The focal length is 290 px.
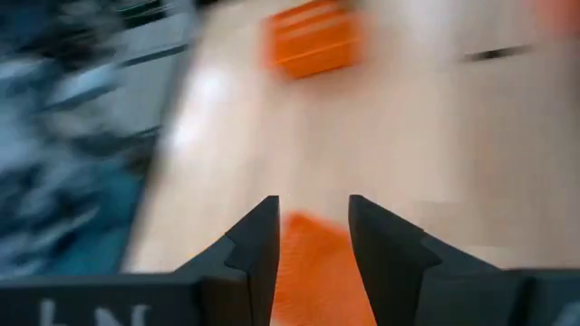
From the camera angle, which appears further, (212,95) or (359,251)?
(212,95)

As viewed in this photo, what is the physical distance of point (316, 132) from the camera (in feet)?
1.338

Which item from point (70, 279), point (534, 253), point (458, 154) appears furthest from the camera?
point (458, 154)

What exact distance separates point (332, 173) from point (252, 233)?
301 mm

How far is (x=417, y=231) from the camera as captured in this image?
3.03 inches

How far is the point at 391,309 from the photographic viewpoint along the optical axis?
0.248 ft

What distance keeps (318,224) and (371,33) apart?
0.316 meters

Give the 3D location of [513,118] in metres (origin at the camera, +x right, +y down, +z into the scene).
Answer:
(0.245, -0.050, 0.320)

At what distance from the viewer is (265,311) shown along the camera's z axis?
3.03 inches

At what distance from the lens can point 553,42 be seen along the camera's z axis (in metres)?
0.349

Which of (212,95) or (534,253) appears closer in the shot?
(534,253)

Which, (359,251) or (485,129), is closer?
(359,251)

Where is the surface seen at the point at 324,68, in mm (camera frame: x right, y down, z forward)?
(54, -145, 448)

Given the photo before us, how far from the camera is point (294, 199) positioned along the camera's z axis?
38.1 cm

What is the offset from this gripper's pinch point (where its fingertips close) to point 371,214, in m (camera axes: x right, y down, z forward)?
(0.014, -0.003, -0.020)

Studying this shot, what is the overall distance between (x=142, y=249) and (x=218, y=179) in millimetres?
159

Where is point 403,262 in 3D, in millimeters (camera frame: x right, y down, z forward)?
(27, 23, 68)

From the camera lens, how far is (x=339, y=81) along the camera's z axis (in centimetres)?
44.0

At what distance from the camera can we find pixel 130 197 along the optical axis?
1.690 ft

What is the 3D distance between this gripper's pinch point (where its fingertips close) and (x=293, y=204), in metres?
0.271

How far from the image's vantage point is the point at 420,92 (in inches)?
14.96

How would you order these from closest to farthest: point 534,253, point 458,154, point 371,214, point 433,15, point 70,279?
point 70,279, point 371,214, point 534,253, point 458,154, point 433,15

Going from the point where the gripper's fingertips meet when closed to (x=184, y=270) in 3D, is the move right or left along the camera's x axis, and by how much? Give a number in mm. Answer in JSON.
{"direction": "left", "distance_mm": 31}

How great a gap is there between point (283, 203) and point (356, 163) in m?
0.107

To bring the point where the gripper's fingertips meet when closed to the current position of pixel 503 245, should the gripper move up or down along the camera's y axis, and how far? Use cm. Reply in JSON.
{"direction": "down", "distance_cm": 5.5}

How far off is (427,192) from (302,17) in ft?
1.055

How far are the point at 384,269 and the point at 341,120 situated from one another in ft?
1.104
